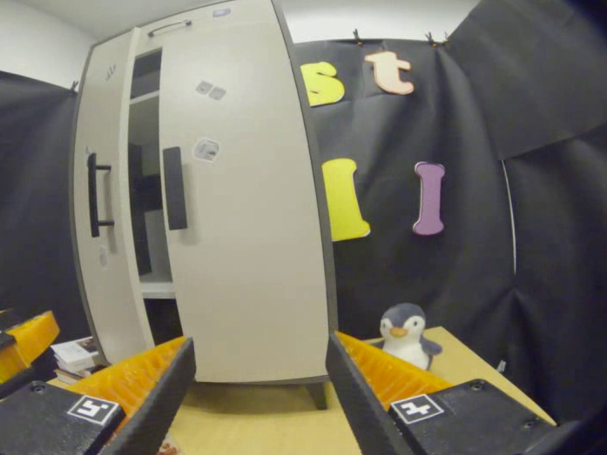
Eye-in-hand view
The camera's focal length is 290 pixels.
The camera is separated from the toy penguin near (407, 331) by 26.1 in.
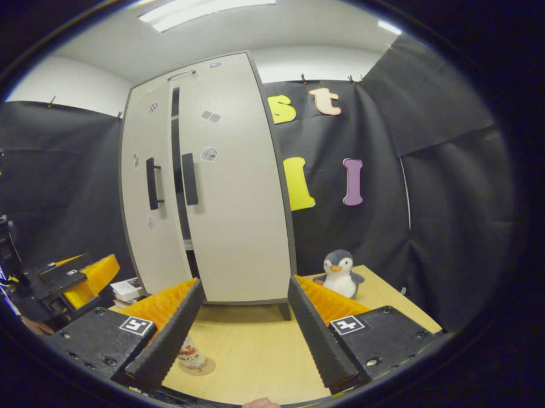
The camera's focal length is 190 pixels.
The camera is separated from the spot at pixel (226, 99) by 17.3 in.
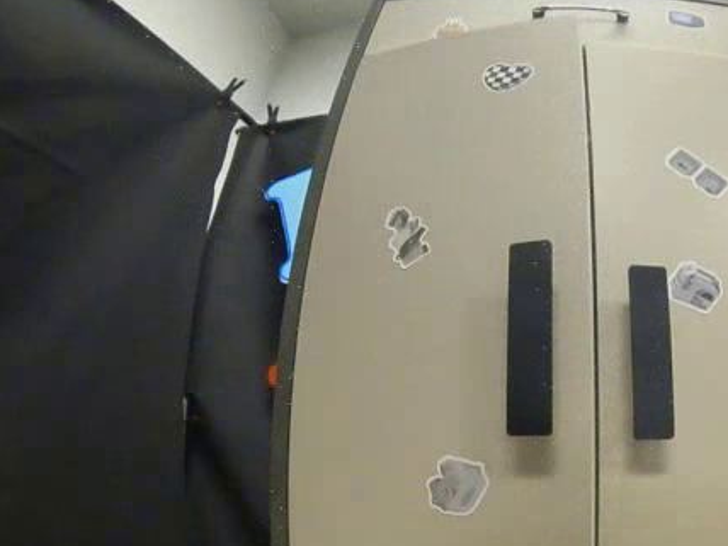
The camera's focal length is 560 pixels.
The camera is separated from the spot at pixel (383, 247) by 17.7 in.
